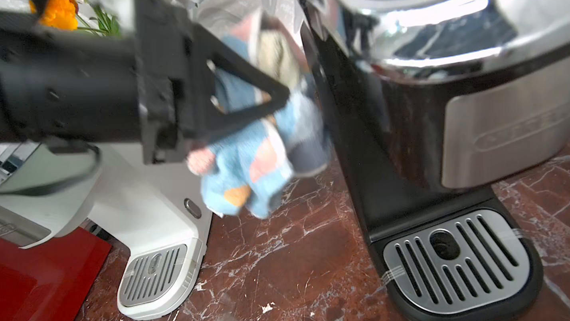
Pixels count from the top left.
<question>Of the cloth and the slotted chrome drip tray at [458, 266], which lies nearer to the camera?</question>
<answer>Should be the cloth.</answer>
<question>The slotted chrome drip tray at [458, 266] — how long is it?</question>
<answer>It's 10.3 centimeters long.</answer>
